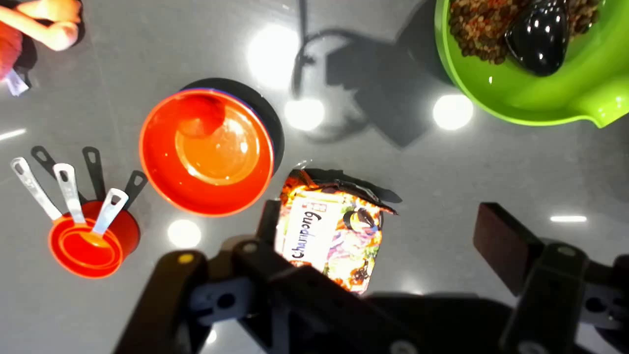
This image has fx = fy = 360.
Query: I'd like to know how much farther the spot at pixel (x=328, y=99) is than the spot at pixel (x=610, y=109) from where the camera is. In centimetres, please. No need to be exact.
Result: ~9 centimeters
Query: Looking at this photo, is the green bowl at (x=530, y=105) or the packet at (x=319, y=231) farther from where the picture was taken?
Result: the packet
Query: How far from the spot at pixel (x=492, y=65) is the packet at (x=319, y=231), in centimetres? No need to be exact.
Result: ~25 centimeters
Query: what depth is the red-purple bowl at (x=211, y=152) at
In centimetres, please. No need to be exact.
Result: ~42 centimeters
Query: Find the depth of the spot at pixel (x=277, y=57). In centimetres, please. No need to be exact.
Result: ~38 centimeters
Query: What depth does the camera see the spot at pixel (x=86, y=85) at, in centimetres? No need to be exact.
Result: ~40 centimeters
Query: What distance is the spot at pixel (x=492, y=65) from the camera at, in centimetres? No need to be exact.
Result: ~37 centimeters
